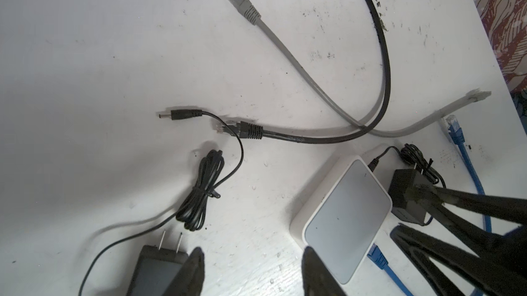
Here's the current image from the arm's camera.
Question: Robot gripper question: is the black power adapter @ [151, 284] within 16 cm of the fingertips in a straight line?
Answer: Yes

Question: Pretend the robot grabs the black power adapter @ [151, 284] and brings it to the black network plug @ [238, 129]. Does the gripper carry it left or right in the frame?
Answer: Right

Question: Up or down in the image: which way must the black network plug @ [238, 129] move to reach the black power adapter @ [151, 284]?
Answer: Down

